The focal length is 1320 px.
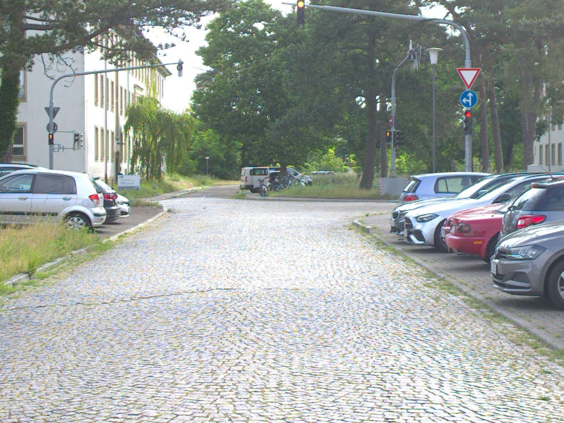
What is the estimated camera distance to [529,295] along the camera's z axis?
49.1 ft

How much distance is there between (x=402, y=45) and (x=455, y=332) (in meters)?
56.8

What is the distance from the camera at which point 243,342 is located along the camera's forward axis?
11.6m

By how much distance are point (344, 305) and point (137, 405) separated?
6.75m

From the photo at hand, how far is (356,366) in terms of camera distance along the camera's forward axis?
10.2 metres

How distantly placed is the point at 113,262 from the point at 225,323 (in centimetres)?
931

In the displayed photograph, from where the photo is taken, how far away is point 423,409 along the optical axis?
8.49m

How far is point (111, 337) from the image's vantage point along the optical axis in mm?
12023

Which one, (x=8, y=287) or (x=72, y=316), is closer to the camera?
(x=72, y=316)

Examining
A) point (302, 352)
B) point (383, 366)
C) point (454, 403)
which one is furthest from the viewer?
point (302, 352)

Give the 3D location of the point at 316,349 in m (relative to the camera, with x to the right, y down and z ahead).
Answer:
(0.30, 1.17, 11.28)

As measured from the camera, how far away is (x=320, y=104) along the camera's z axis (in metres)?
72.2

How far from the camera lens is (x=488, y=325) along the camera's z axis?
45.4 feet

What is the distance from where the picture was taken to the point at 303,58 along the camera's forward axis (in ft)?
238

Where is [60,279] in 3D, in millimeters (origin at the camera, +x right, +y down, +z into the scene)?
(-3209, 972, 19191)

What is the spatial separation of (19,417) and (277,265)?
41.0ft

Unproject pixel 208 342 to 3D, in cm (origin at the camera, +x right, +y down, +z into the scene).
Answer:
(-65, 115, 1174)

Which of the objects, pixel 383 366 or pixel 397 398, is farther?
pixel 383 366

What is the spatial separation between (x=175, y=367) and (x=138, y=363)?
378 millimetres

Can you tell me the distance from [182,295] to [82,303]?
4.42 ft

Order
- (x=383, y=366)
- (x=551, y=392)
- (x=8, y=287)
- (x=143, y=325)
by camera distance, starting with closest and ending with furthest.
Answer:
(x=551, y=392), (x=383, y=366), (x=143, y=325), (x=8, y=287)

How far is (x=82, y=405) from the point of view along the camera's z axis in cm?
862

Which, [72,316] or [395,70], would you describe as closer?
[72,316]
